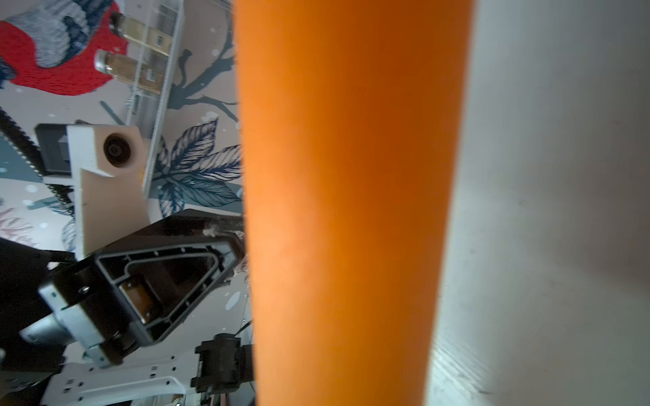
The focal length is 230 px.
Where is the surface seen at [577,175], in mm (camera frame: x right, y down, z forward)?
(164, -15, 148)

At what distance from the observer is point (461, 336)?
0.624ft

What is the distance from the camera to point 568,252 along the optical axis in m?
0.145

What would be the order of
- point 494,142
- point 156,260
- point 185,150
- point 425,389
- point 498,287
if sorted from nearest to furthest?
point 425,389 → point 156,260 → point 498,287 → point 494,142 → point 185,150

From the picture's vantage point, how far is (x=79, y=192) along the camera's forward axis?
0.476 feet

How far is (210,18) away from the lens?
0.621 m

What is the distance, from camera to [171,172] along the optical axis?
0.640 m

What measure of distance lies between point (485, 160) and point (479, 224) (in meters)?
0.052

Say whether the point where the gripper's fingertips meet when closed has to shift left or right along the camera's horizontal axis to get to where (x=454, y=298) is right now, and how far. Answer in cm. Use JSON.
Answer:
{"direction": "right", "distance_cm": 11.2}

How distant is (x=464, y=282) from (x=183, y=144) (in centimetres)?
71.8

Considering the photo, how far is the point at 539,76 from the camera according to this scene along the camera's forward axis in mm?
175

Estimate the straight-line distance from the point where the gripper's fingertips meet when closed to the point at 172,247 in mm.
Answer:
109

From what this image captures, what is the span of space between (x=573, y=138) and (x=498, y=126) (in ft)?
0.163

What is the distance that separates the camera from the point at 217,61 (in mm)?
646

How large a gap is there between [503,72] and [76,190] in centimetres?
33.3

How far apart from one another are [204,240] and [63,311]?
0.289 feet

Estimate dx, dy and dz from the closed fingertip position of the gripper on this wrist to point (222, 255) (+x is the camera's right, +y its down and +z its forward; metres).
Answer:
(-0.068, -0.018, 0.052)

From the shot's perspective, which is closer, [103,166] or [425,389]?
[425,389]

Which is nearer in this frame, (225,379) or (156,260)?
(156,260)

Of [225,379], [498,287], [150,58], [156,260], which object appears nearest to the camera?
[156,260]

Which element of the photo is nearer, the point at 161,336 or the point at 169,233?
the point at 161,336

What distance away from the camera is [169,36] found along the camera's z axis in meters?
0.500

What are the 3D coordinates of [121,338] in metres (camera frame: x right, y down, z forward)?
(-0.134, 0.084, 0.149)

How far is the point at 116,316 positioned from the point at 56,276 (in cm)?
3.9

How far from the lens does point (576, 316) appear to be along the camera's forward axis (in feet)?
0.454

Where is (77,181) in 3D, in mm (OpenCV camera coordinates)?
(-158, -11, 144)

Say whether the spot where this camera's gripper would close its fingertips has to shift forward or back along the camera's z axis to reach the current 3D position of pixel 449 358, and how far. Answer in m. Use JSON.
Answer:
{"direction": "back", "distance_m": 0.023}
